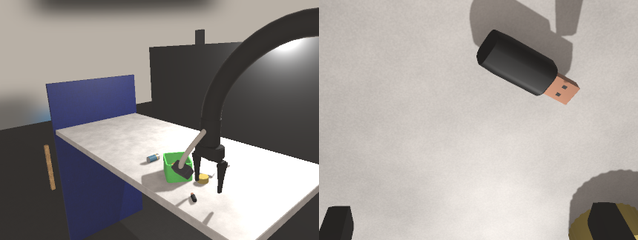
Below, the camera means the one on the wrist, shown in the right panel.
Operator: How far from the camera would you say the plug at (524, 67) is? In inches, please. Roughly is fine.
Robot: around 5 in
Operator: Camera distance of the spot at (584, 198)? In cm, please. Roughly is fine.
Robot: around 19 cm
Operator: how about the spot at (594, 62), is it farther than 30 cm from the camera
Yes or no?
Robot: no
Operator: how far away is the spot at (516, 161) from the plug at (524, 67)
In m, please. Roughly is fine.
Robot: around 0.06 m
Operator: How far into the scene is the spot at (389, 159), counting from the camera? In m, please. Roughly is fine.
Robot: around 0.16 m
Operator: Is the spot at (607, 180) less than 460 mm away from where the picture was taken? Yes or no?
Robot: yes
